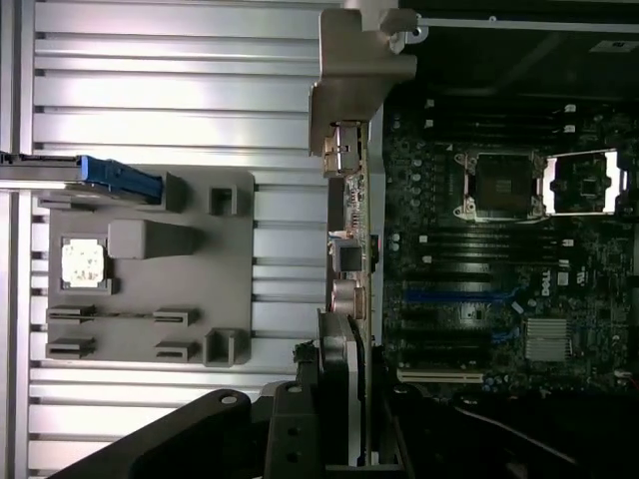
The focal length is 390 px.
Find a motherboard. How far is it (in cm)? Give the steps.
Pixel: (511, 279)
Opposite edges: (511, 98), (511, 392)
Size in the image = 392 - 98 = 294 px
True size ≈ 30.9 cm
Depth = focal length × true size / size in the image = 390 × 30.9 / 294 = 41.0 cm
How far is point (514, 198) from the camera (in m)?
0.406
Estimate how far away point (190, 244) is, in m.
0.408
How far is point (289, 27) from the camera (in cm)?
42.3
